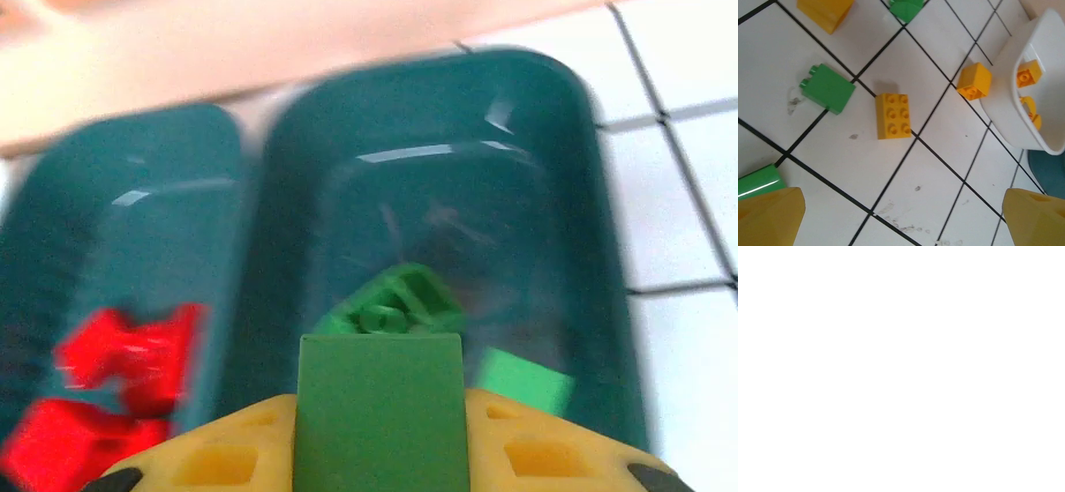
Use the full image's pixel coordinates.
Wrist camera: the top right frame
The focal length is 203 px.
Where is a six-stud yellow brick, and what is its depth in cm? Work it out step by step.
Location: (894, 116)
Edge pixels: (891, 93), (894, 138)
Size in the image = √((894 - 891)² + (138 - 93)²) = 45 px
Real size ≈ 4.7 cm
Depth = focal length · real size / size in the image = 203 · 4.7 / 45 = 21.2 cm
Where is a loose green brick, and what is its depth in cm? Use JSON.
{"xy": [828, 88], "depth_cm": 18.5}
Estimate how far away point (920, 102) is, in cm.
25.7
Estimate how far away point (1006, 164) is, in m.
0.336
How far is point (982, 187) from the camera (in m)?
0.299
